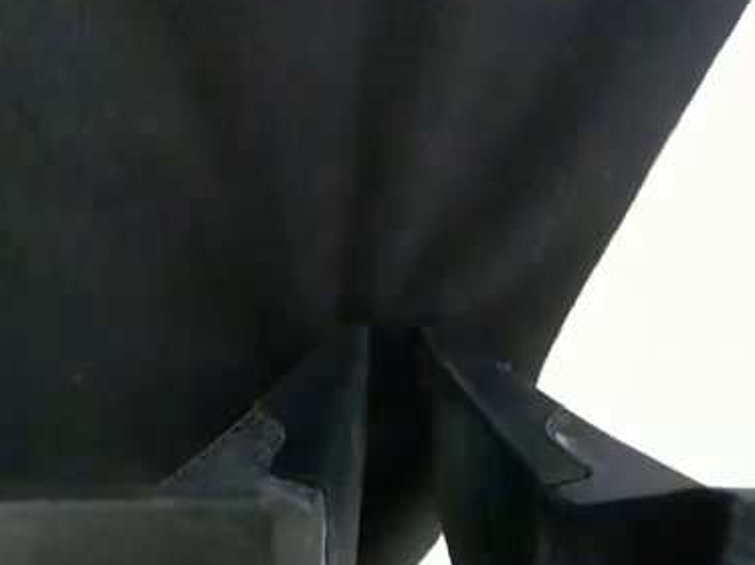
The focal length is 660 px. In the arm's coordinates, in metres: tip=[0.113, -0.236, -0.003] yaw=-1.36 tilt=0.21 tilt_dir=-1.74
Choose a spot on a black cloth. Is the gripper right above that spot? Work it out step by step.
Black cloth: pixel (370, 299)
Spot straight below the gripper: (381, 352)
Offset right in the picture ≈ -0.001 m
Offset up in the picture ≈ 0.008 m
Picture right, in the arm's axes = (cos(yaw), sin(yaw)) = (cos(-1.36), sin(-1.36)) = (0.209, -0.978)
Picture up, in the arm's axes = (-sin(yaw), cos(yaw)) = (0.978, 0.209)
Move = offset right · picture right + offset up · picture up = -0.001 · (0.209, -0.978) + 0.008 · (0.978, 0.209) = (0.008, 0.003) m
New position = tip + move = (0.113, -0.236) + (0.008, 0.003) = (0.121, -0.233) m
Length of the move = √(0.008² + 0.003²) = 0.009 m
Lined up (within 0.02 m)? 0.009 < 0.02, so yes
